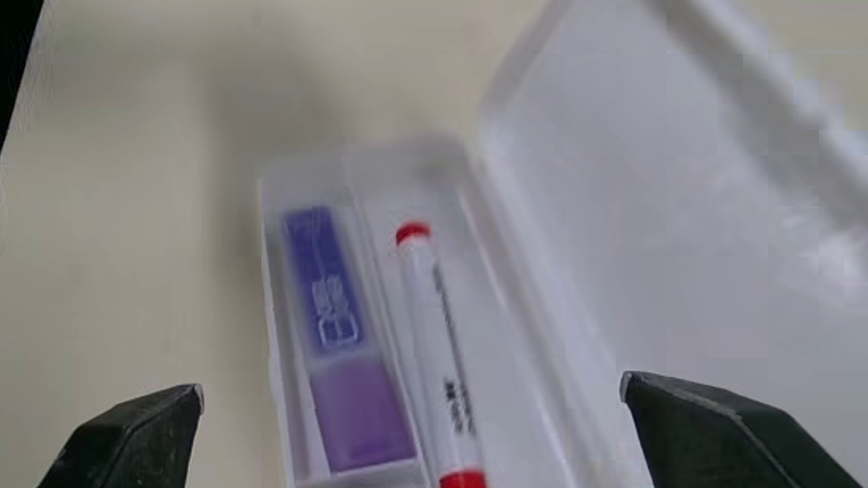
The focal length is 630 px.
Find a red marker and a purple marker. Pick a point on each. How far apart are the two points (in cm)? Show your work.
Red marker: at (455, 458), depth ≈ 18.9 cm
Purple marker: at (360, 419), depth ≈ 19.0 cm
Offset in the image plane ≈ 3.1 cm
Depth offset = 19.0 − 18.9 = 0.1 cm
Straight-line distance = √(offset in the image plane² + depth offset²) = √(3.1² + 0.1²) = 3.1 cm
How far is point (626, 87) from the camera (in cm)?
18.7
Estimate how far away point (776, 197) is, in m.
0.145
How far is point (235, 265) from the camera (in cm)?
24.6
